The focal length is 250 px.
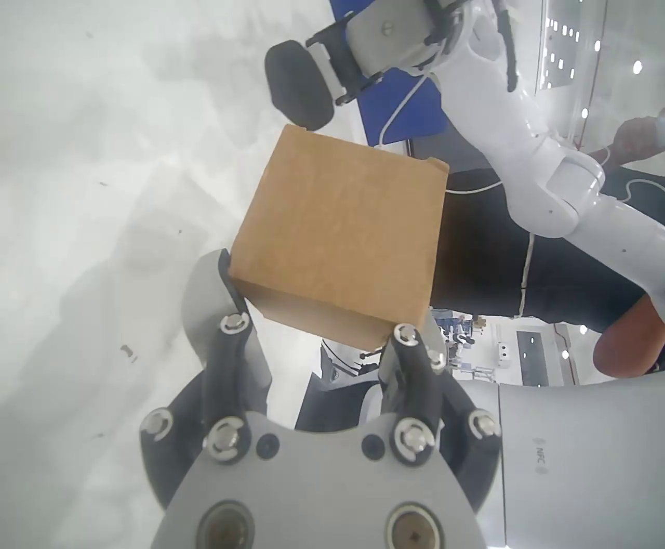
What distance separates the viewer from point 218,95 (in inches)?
7.22

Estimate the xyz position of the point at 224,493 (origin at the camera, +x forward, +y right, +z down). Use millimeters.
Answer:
(51, -21, 47)

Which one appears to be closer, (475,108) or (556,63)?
(475,108)

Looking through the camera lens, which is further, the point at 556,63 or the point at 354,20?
the point at 556,63

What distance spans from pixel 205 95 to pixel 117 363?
0.184 m

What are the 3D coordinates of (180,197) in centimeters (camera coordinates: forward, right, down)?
(15.9, -9.3, -5.0)

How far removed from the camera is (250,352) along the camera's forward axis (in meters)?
0.081

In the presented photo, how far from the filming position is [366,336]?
116 mm

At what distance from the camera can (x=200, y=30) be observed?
166 millimetres

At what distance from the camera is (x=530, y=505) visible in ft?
0.808

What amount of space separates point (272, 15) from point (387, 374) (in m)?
0.342

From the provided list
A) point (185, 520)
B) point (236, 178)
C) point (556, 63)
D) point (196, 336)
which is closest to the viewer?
point (185, 520)

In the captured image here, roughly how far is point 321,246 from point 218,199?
0.410ft

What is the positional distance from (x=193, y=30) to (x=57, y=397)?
0.775ft

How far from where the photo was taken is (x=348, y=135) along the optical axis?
0.417 metres

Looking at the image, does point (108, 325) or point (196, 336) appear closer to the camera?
point (196, 336)

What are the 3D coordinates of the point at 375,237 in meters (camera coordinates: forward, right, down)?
(0.100, 0.021, -0.015)

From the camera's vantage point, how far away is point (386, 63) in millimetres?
171

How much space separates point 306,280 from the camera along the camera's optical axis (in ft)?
0.311

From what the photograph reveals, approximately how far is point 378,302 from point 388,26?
18.8 cm

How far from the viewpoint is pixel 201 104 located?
0.171 meters

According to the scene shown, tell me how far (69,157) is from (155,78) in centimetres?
7.4

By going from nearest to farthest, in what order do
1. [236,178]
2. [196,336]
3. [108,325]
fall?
[196,336], [108,325], [236,178]
